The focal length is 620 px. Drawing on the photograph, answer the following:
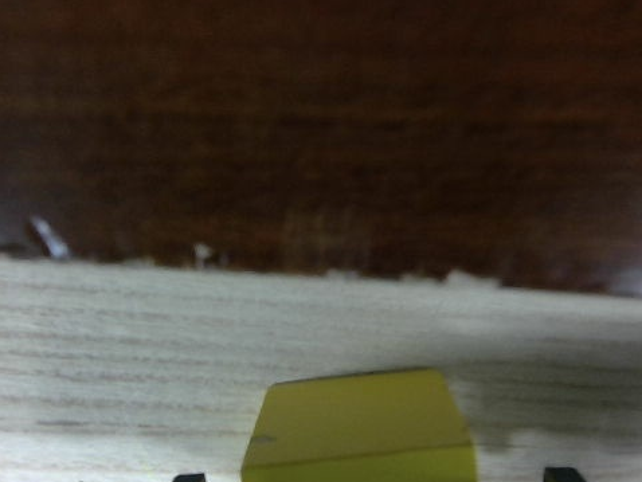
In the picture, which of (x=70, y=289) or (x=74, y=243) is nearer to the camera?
(x=74, y=243)

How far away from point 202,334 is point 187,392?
0.018 meters

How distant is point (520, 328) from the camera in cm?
17.4

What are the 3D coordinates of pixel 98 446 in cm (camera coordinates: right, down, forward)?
(-6.5, 6.0, 18.0)

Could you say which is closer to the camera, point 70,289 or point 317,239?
point 317,239

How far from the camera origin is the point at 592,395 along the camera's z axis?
0.576ft

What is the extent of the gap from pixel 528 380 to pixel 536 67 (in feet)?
0.384

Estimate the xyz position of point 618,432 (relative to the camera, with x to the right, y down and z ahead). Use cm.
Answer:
(8.6, 5.5, 17.7)

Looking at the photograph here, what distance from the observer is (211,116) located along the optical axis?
8.3cm

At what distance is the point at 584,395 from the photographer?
0.176 meters

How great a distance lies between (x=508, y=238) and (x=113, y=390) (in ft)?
0.439

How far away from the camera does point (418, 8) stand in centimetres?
8.1

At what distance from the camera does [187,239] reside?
0.276 ft

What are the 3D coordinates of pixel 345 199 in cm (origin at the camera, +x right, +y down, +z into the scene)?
(0.3, -0.6, 8.3)

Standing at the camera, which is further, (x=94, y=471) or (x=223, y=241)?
(x=94, y=471)

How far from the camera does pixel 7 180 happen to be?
3.31 inches

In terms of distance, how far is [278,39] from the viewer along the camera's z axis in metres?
0.082

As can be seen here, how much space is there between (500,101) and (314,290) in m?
0.100

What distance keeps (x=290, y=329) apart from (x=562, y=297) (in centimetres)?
7.6

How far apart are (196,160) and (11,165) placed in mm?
25

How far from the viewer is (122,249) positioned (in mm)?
85
